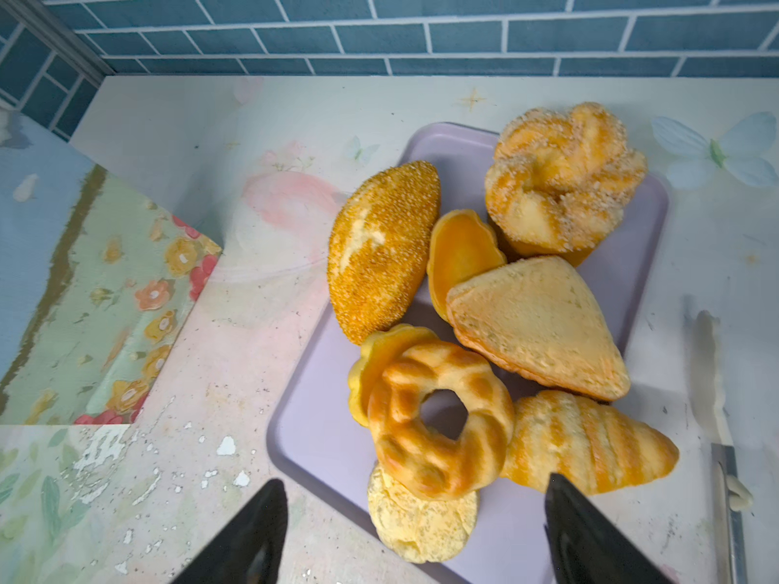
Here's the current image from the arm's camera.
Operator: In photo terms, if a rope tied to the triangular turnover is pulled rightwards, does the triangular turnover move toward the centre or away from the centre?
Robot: Away from the centre
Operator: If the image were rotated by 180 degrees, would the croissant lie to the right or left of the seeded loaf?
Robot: Left
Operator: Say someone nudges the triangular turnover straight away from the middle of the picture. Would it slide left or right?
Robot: Right
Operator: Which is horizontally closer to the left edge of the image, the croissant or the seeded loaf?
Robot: The seeded loaf
